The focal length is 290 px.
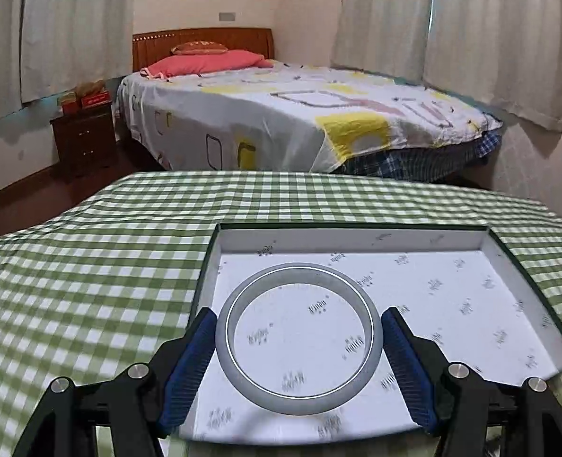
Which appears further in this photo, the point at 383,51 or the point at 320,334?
the point at 383,51

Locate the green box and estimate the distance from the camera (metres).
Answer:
(203, 280), 0.238 metres

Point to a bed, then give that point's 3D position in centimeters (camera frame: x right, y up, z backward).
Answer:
(300,119), at (3.7, 21.6, -54.9)

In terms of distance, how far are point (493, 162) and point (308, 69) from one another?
4.491 ft

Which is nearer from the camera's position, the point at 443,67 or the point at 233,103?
the point at 233,103

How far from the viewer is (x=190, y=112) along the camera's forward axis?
0.906m

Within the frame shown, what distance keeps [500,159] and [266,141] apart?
1.524 metres

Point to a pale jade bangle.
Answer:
[248, 384]

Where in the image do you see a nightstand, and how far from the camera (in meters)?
[85,138], 1.599 meters

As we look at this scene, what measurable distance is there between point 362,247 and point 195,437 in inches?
9.70

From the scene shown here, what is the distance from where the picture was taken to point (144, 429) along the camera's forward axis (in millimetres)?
49

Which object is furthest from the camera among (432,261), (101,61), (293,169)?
(101,61)

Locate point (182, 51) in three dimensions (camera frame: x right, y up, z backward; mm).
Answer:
(-756, 1327, -1819)

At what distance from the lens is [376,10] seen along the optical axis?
1.477 m

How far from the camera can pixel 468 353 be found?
0.196m

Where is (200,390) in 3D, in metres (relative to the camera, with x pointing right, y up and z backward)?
(-0.059, -0.114, -0.179)

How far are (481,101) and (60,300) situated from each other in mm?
1859

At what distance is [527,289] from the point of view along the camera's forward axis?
22.3 cm

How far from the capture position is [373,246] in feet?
1.015

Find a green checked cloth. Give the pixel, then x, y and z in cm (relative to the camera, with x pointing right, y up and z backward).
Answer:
[64, 294], at (-23.5, -6.7, -24.5)

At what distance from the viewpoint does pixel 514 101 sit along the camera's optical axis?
3.645ft

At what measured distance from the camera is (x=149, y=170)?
67.66 inches
